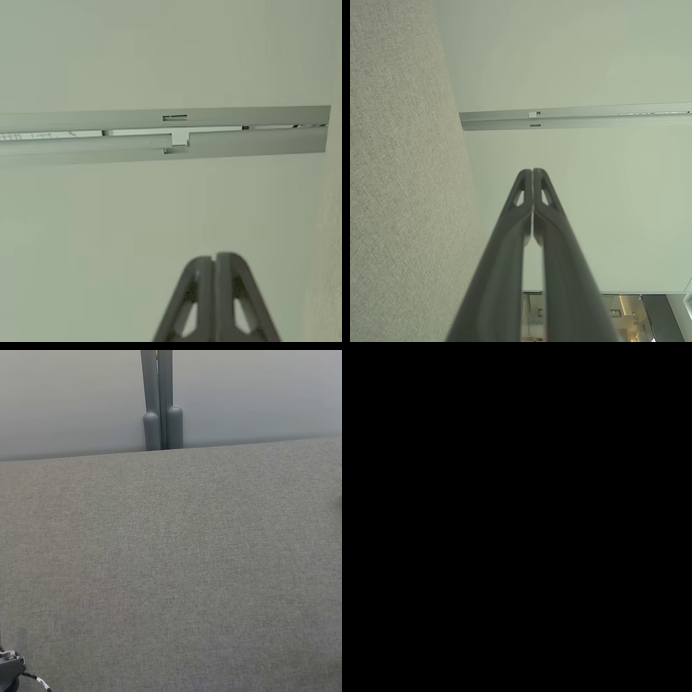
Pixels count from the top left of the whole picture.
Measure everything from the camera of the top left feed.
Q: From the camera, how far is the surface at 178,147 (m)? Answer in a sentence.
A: The surface at 178,147 has a depth from the camera of 0.761 m.
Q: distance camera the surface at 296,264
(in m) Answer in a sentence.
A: Relative to the camera, the surface at 296,264 sits at a depth of 0.846 m.
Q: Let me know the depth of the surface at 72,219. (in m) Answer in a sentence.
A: The surface at 72,219 lies at roughly 0.791 m from the camera.
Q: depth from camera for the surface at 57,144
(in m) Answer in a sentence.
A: From the lens, the surface at 57,144 is about 0.746 m away.
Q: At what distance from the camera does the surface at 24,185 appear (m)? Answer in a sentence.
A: The range from the camera to the surface at 24,185 is 0.766 m.
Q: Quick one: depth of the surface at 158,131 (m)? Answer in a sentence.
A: The surface at 158,131 sits 0.752 m from the camera.
